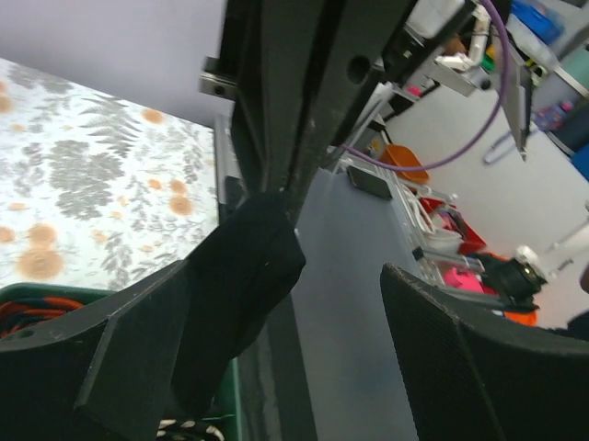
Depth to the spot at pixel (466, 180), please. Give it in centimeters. It's 241 cm away.
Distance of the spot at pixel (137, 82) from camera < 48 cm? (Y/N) N
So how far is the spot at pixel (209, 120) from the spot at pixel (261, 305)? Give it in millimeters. 726 mm
